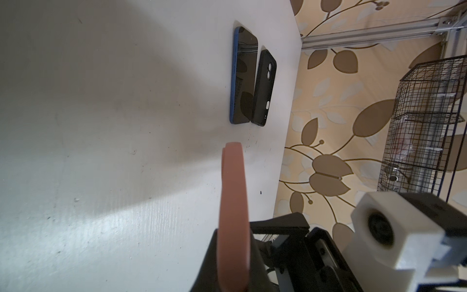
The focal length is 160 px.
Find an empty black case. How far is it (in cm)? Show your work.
Pixel: (264, 88)
Endpoints: (257, 124), (269, 53)
Apparent span = sqrt((269 - 257)^2 + (124 - 53)^2) = 72 px
True span: about 15.8 cm
Distance = focal length * true span / apparent span = 160 * 15.8 / 72 = 35.1 cm
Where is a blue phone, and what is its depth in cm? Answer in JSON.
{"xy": [242, 75], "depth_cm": 29.0}
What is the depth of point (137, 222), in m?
0.173
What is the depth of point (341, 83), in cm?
61.7
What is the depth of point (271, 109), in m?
0.455
